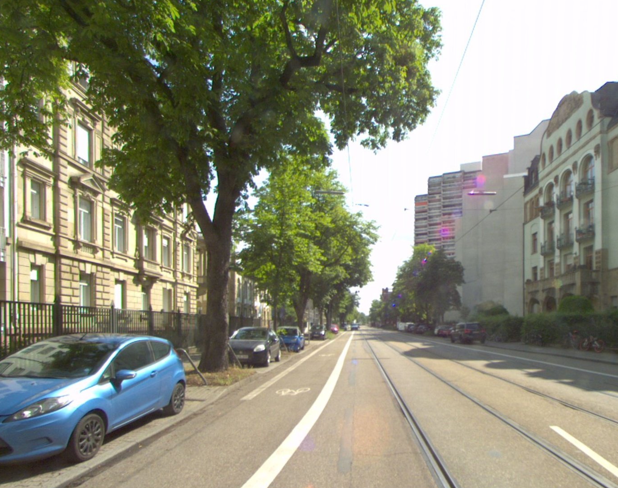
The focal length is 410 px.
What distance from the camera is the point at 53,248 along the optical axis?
71.0 ft

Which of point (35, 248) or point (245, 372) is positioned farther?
point (35, 248)

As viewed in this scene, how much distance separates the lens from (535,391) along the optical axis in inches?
336

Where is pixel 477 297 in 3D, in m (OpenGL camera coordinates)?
(29.58, -8.91, -67.29)

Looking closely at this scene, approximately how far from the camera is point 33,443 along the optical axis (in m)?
4.56

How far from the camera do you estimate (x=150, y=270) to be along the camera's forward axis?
29.3 m

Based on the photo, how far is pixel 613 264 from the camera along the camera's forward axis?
25706 millimetres

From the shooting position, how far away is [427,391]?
29.6 ft

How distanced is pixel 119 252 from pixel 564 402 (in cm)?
2589

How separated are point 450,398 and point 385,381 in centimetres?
302

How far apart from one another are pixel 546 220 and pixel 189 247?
3183 cm

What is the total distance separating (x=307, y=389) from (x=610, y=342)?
20315mm

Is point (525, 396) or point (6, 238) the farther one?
point (6, 238)

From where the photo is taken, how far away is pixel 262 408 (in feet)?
27.2

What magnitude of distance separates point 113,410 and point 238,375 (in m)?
6.47

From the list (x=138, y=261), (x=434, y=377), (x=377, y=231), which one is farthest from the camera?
(x=138, y=261)

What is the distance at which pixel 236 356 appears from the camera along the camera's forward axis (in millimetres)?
14640

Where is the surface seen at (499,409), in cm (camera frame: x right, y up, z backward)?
(361, -306, -684)

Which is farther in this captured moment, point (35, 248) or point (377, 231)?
point (377, 231)

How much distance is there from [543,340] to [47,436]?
25.9 m

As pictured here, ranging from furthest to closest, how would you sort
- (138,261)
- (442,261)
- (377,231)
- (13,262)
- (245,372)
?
(442,261) → (138,261) → (377,231) → (13,262) → (245,372)

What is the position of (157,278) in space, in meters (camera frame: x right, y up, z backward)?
(-9.99, -2.57, -30.30)

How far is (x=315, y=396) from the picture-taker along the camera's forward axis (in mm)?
9122
